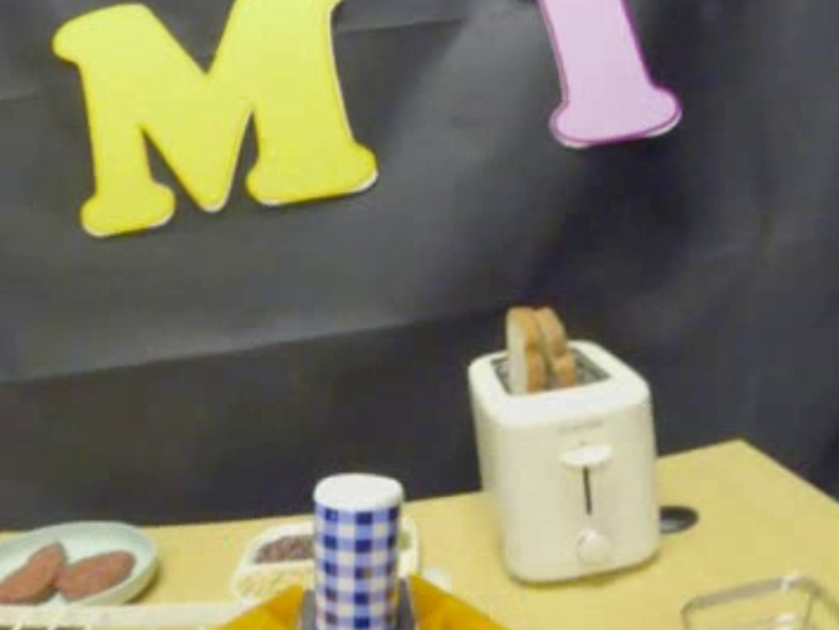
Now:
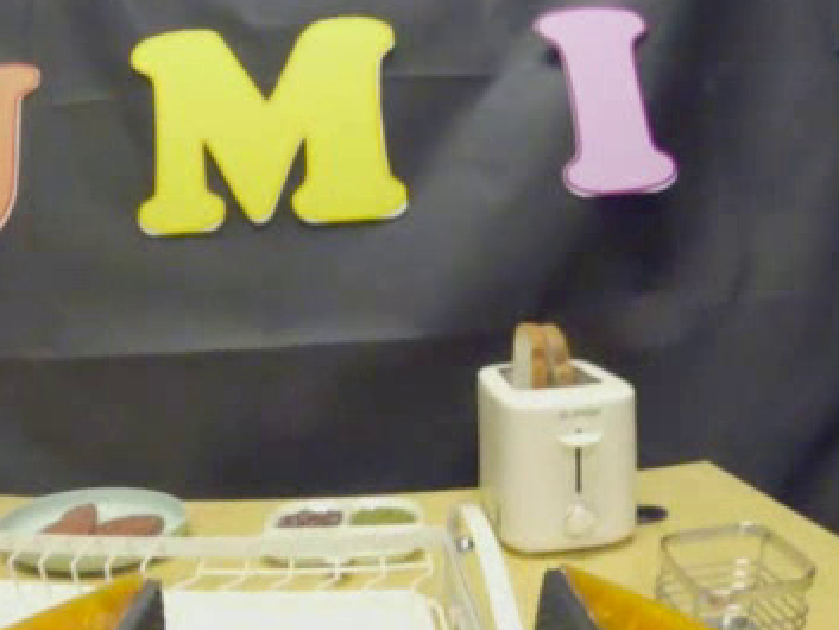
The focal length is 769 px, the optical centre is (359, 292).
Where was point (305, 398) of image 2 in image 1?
[287, 401]
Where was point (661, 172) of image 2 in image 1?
[662, 112]
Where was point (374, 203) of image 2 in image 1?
[339, 176]
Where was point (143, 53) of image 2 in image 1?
[67, 37]
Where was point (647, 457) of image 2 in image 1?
[669, 446]
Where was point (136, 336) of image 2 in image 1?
[96, 348]
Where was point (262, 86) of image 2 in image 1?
[200, 59]
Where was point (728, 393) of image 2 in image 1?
[756, 355]
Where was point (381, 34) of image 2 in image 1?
out of view
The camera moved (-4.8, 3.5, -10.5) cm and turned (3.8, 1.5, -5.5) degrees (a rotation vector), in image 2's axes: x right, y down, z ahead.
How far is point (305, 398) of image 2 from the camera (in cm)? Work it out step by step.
Match in image 1: (287, 401)
Lens distortion: too large to triangulate
Depth by eye ≈ 90.3 cm
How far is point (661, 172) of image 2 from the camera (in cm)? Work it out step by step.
Match in image 1: (662, 112)
Lens distortion: too large to triangulate
Depth by eye ≈ 91.9 cm
